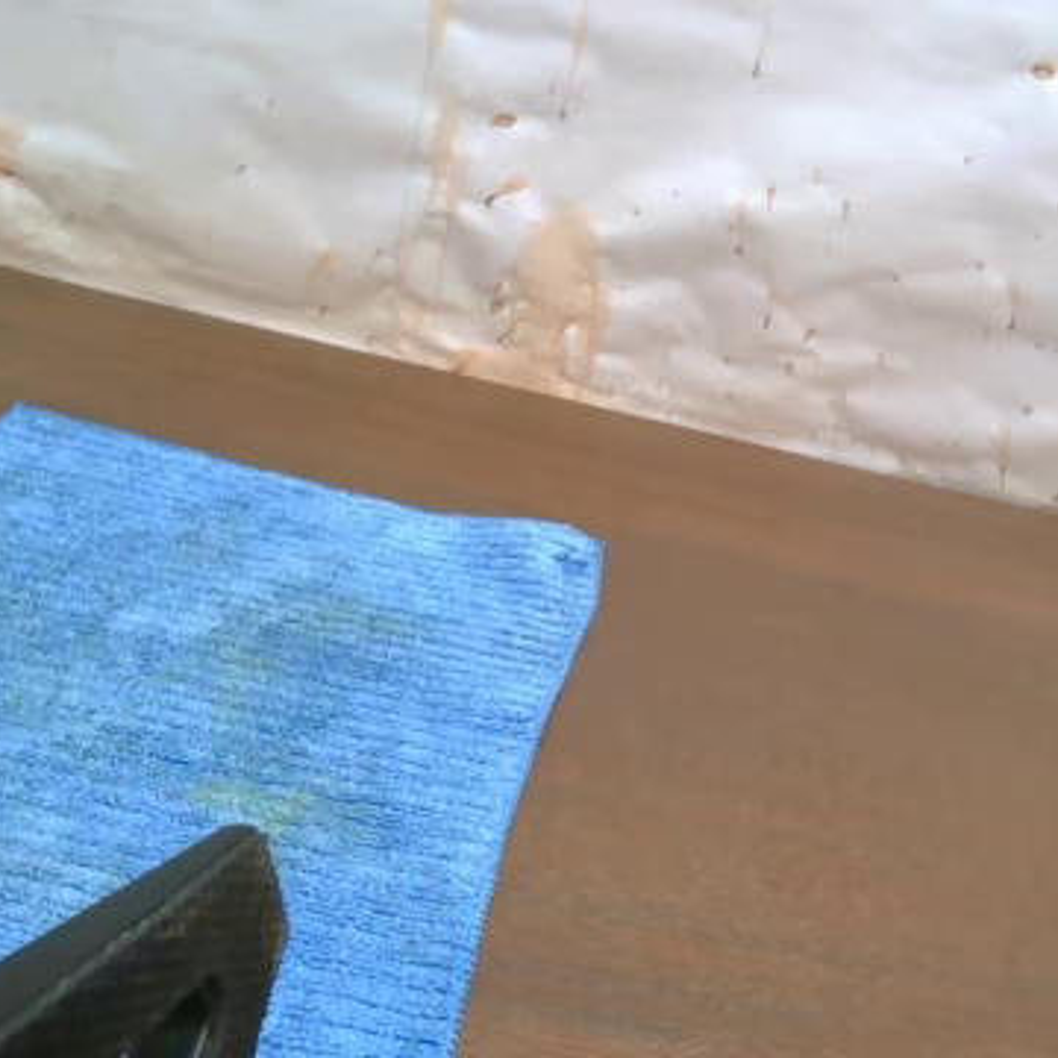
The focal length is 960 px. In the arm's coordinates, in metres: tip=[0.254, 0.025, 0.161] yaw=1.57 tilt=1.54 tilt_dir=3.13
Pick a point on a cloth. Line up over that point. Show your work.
Cloth: at (127, 706)
Spot straight below the gripper: below the image
Offset right in the image ≈ -0.158 m
Offset up in the image ≈ 0.171 m
Image right, in the arm's axes = (cos(yaw), sin(yaw)) = (cos(1.57), sin(1.57)) = (0.001, 1.000)
Image up, in the arm's axes = (-sin(yaw), cos(yaw)) = (-1.000, 0.001)
Move = offset right × image right + offset up × image up = -0.158 × (0.001, 1.000) + 0.171 × (-1.000, 0.001) = (-0.171, -0.158) m
New position = tip + move = (0.254, 0.025) + (-0.171, -0.158) = (0.083, -0.133) m
Distance to move = √((-0.171)² + (-0.158)²) = 0.233 m
Lined up already (within 0.02 m)? 0.233 ≥ 0.02, so no
